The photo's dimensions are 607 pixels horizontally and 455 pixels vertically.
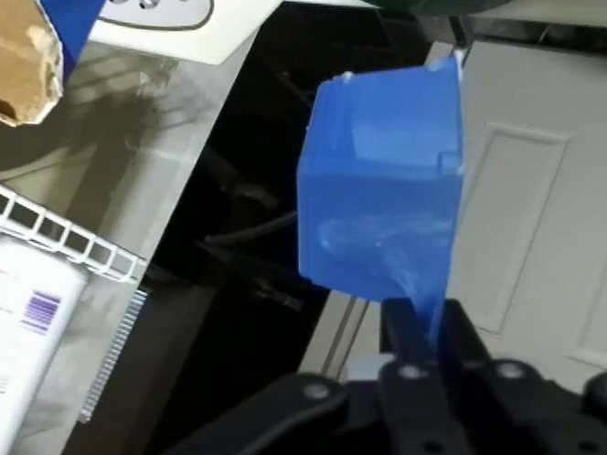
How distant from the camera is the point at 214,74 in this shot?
0.955m

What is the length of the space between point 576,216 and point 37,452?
1.181m

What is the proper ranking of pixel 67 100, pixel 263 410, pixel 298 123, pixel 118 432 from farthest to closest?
pixel 118 432 → pixel 298 123 → pixel 67 100 → pixel 263 410

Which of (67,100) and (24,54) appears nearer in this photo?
(24,54)

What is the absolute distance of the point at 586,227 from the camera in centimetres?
147.8

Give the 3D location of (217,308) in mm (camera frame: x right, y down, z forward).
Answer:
(-440, 415, 3403)

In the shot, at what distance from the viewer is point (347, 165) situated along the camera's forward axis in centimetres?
16.5

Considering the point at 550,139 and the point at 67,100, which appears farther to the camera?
the point at 550,139

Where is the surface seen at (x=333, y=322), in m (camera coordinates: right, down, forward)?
(0.076, 0.243, 1.706)

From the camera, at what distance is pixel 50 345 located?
20.83 inches

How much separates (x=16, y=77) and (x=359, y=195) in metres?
0.187

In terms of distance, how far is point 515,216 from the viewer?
155.4 centimetres

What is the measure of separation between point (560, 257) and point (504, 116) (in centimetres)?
38.5

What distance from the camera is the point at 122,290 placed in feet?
3.167

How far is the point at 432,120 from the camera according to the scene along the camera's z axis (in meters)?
0.169

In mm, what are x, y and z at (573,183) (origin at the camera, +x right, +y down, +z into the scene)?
(610, -99, 1519)

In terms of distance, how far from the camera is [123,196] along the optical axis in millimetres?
958

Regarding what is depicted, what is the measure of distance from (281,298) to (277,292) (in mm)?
101

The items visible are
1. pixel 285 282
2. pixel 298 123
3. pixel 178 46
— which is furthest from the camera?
pixel 298 123

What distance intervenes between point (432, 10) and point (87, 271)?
13.82 inches

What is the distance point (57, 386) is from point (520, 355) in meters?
1.014

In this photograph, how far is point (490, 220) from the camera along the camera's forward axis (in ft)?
5.172

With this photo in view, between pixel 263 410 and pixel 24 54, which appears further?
pixel 24 54
